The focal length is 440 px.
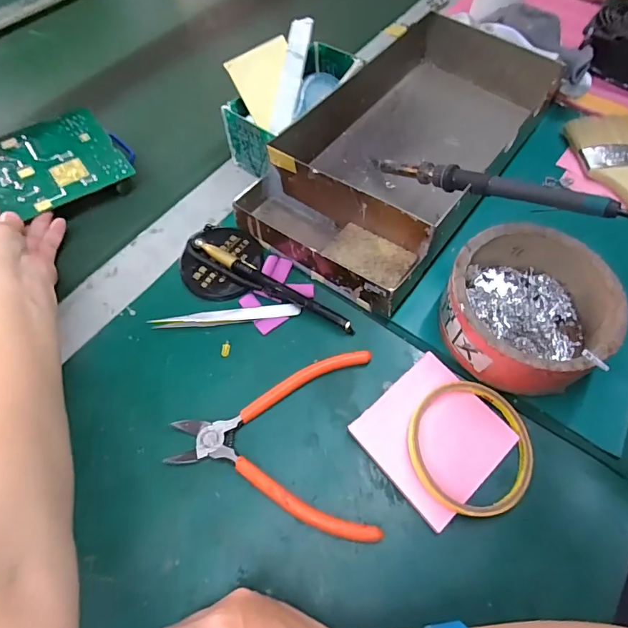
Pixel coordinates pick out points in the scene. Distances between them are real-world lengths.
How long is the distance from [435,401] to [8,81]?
1.928 ft

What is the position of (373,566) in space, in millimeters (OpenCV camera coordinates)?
(37, 154, 277)

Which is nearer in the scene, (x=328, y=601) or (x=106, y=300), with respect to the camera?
(x=328, y=601)

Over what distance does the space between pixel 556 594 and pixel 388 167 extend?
33.9 cm

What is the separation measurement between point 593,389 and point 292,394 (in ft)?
0.73

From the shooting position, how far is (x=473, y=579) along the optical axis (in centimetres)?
27.2

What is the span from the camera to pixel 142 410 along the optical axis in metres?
0.32

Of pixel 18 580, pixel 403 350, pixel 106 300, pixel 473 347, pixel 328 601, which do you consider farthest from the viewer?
pixel 106 300

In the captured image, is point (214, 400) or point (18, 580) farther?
point (214, 400)

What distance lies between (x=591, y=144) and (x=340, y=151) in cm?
26.2

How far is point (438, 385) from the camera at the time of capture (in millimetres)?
313

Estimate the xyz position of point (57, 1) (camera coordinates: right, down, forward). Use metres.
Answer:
(-0.356, -0.438, 0.613)

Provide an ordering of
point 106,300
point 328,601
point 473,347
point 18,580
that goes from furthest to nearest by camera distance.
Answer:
point 106,300, point 473,347, point 328,601, point 18,580

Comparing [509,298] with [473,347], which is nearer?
[473,347]

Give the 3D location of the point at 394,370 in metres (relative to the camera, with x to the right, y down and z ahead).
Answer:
(0.062, 0.043, 0.334)

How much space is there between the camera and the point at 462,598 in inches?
10.52

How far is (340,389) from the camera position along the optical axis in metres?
0.33

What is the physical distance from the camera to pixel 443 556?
0.908 ft

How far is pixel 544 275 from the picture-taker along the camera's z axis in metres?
0.35

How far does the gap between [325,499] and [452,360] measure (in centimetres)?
13.5

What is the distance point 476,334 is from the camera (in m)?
0.29

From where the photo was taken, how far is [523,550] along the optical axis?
0.28 m

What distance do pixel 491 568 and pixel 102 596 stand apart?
23.1 cm
